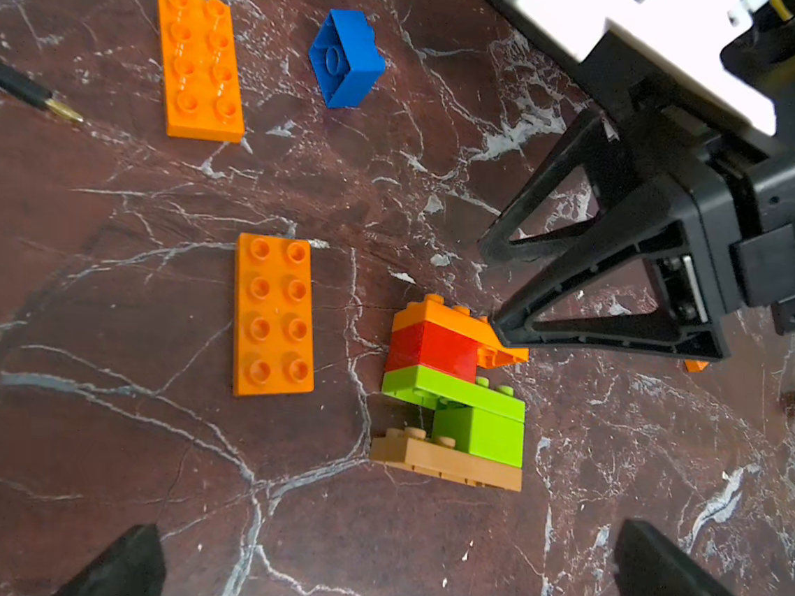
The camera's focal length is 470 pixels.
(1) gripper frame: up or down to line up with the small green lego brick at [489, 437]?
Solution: It's down.
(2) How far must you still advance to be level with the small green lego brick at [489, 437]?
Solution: The small green lego brick at [489, 437]: 10.4 cm.
